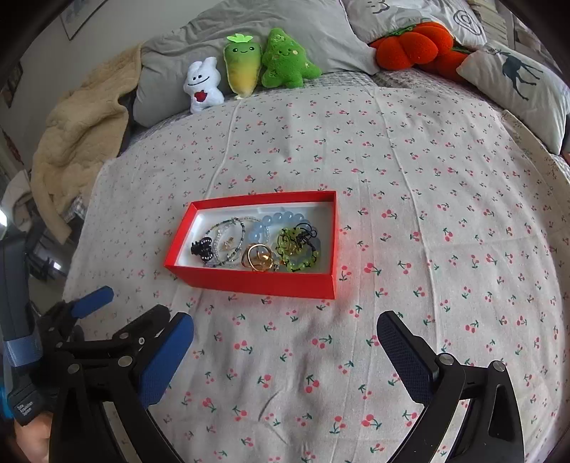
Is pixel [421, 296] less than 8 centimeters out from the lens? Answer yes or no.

no

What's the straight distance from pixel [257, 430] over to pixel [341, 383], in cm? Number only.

8.9

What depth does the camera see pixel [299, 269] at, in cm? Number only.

18.6

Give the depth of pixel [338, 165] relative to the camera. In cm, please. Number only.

29.5

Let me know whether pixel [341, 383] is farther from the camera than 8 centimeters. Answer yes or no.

yes

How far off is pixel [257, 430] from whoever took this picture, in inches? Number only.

5.9

